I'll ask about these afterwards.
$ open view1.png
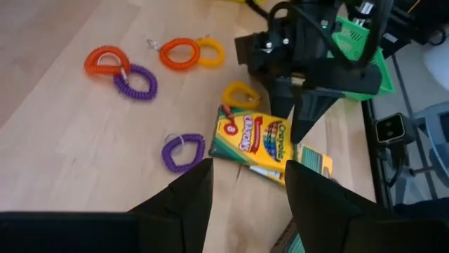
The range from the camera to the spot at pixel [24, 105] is 22.3 cm.
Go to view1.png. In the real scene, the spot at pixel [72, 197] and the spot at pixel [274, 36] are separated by 24.9 cm, point to point.
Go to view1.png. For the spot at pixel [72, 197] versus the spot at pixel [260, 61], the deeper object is the spot at pixel [260, 61].
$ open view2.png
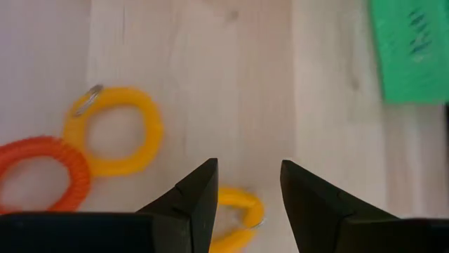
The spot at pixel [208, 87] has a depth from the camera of 12.6 cm.
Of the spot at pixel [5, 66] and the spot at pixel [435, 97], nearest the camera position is the spot at pixel [5, 66].
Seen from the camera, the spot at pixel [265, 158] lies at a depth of 13.2 cm.
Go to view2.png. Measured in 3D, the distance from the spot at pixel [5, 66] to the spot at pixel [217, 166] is 10.2 cm.
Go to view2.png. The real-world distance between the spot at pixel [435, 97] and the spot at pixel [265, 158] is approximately 12.6 cm.
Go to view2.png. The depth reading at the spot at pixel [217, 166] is 9.8 cm.
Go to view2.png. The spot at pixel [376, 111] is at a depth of 16.5 cm.
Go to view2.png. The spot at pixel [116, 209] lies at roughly 10.5 cm from the camera.
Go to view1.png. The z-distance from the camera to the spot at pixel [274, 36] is 23.4 cm.
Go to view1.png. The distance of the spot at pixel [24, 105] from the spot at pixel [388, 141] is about 48.8 cm.
